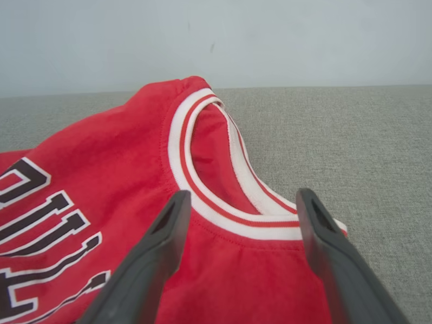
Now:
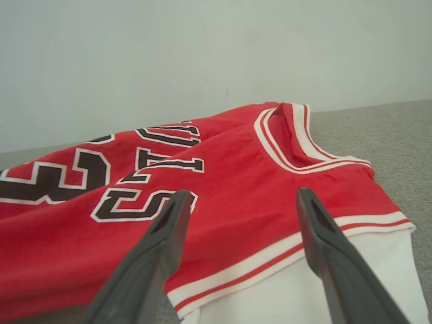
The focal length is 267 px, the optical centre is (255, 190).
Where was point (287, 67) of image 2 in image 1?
[288, 21]
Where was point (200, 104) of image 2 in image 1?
[176, 56]
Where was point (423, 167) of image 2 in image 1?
out of view
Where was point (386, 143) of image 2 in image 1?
[403, 152]
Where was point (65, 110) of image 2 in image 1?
[9, 48]
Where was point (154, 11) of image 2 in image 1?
out of view
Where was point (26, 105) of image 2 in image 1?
out of view
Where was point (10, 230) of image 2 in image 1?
out of view
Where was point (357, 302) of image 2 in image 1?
on the gripper
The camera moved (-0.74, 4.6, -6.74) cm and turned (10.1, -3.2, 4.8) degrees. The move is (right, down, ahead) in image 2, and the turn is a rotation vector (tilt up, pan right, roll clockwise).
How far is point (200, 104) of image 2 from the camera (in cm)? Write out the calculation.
In image 1: (176, 56)
Lens distortion: small
Without the rotation = (176, 56) rotated by (-10.1, 3.2, -4.8) degrees = (188, 118)
Disparity in y = 118 - 104 = 14 px
Pixels from centre = 118 - 190 = -72 px
Depth = (focal length · move down - pixels from centre · move ahead) / disparity = (267 · 4.6 - (-72) · (-6.74)) / 14 = (1228.2 - 485.28) / 14 = 742.92 / 14 = 53.1 cm
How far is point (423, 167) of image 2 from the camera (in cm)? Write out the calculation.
In image 1: out of view, so can't triangulate
Depth ≈ 23.4 cm
